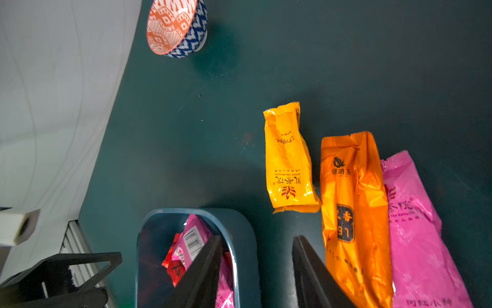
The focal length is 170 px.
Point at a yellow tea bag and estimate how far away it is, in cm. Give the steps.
Location: (289, 176)
Opposite edges: (275, 108), (296, 210)
Span in the image = sqrt((296 - 275)^2 + (210 - 108)^2) = 104 px
Actual span ≈ 10.6 cm
Depth = focal length * actual span / span in the image = 170 * 10.6 / 104 = 17.3 cm
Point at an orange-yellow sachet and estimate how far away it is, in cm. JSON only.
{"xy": [354, 208], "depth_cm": 14.3}
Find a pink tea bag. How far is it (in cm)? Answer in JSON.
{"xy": [428, 281], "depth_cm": 12.6}
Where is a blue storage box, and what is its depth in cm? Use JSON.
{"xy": [163, 223], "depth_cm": 24.2}
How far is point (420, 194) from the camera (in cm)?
13.6
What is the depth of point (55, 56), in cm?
36.2
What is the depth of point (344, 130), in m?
0.191
